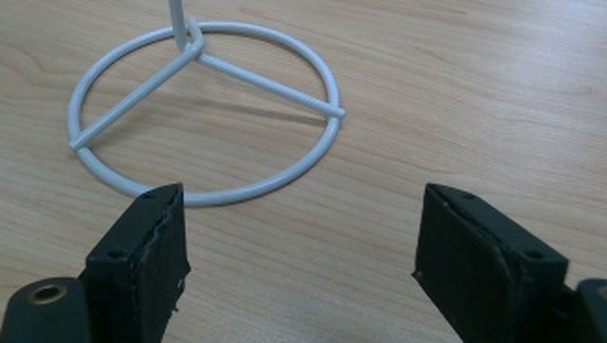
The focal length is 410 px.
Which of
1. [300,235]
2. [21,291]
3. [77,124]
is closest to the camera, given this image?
[21,291]

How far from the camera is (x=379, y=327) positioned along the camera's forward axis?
5.48 inches

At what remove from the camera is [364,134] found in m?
0.201

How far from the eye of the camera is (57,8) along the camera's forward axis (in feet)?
0.847

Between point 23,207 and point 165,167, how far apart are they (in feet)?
0.196

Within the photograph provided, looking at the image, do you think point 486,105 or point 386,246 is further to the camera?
point 486,105

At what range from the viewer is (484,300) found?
7.9 cm

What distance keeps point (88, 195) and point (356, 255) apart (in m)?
0.112

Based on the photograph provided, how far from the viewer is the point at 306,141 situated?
194 mm

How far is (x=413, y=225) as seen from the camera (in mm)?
168

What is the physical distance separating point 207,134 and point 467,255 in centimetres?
13.8

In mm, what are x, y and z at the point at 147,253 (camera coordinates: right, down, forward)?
(-27, 14, 68)

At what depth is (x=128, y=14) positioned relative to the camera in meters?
0.259

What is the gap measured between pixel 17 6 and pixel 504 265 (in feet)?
1.041

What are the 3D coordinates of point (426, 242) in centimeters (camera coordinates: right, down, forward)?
(3.1, 1.8, 10.5)

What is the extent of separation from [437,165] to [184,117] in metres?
0.122

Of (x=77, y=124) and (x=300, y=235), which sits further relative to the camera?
(x=77, y=124)

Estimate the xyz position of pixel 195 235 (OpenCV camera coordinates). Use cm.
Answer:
(-4.2, 2.5, 15.6)

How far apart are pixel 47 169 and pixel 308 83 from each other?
13.5cm

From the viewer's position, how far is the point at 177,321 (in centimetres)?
13.3

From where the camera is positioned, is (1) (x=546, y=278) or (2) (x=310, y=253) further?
(2) (x=310, y=253)

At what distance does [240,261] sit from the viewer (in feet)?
0.493

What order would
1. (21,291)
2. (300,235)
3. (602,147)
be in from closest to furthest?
(21,291), (300,235), (602,147)
